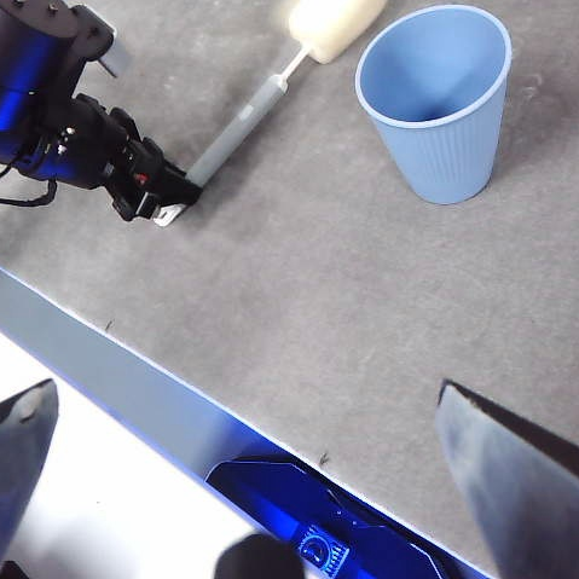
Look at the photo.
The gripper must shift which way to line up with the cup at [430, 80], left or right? Right.
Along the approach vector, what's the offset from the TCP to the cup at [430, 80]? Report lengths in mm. Approx. 268 millimetres.
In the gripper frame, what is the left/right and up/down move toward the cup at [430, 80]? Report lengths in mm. Right by 118 millimetres; up by 69 millimetres.
